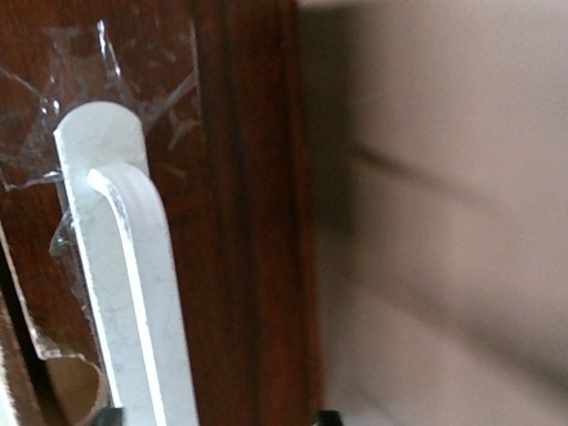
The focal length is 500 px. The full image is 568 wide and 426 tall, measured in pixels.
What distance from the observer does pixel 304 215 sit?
360 millimetres

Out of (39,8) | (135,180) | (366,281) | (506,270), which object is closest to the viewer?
(135,180)

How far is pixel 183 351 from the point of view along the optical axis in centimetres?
18.6

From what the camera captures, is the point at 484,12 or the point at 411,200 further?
the point at 411,200

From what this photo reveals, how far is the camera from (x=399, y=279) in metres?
0.307

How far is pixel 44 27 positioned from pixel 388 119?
0.579 feet

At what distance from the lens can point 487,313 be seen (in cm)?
25.8

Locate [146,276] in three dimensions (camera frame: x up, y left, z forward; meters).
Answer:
(-0.022, 0.049, 0.172)

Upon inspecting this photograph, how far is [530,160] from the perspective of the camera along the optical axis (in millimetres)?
220

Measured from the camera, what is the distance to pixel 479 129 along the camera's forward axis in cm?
23.6

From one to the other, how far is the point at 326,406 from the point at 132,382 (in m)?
0.264

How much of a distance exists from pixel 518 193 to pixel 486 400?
0.120 m

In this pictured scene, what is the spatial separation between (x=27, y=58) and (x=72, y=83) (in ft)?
0.070

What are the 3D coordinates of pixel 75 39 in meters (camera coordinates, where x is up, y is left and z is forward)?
(0.080, 0.096, 0.229)

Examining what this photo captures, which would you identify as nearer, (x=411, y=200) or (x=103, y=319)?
(x=103, y=319)

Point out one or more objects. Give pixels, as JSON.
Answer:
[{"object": "long white bar handle", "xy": [137, 353]}, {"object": "dark brown wood panel", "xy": [143, 85]}]

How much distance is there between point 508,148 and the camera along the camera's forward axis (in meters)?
0.227

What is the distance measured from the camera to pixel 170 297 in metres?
0.179
